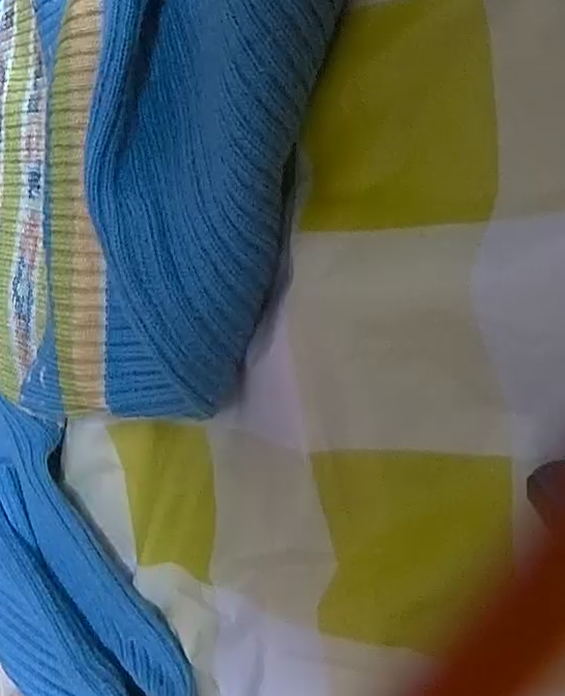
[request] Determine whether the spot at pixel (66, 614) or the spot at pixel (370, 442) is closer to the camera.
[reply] The spot at pixel (370, 442).
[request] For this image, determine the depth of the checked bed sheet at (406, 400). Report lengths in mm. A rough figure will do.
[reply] Roughly 178 millimetres.
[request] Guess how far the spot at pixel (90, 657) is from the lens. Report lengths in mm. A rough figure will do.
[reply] Roughly 278 millimetres.
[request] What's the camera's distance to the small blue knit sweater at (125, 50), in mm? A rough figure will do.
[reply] Roughly 194 millimetres.
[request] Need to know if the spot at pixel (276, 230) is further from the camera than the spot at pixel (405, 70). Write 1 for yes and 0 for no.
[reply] 1
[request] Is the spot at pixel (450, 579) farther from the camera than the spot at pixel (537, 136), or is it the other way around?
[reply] The spot at pixel (450, 579).
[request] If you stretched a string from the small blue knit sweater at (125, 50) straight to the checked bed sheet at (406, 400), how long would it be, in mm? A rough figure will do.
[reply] Roughly 117 millimetres.
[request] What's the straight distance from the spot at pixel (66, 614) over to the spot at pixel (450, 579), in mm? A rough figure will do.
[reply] Roughly 178 millimetres.
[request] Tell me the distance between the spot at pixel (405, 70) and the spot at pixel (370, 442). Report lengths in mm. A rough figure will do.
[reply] Roughly 89 millimetres.
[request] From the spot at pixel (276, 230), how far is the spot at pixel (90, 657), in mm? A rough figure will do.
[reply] Roughly 188 millimetres.
